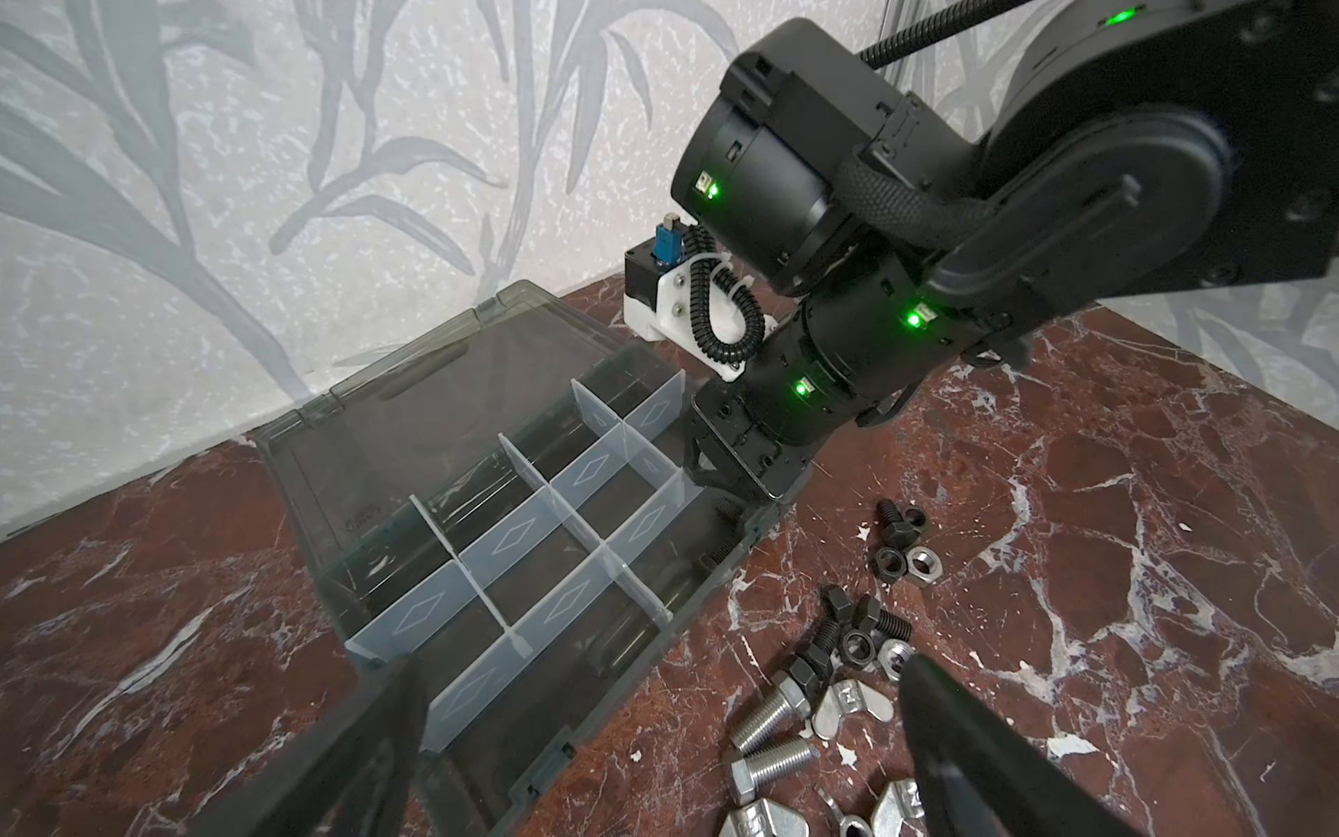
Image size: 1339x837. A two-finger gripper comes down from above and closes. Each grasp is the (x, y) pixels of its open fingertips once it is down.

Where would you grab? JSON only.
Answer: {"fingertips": [[861, 538], [946, 550]]}

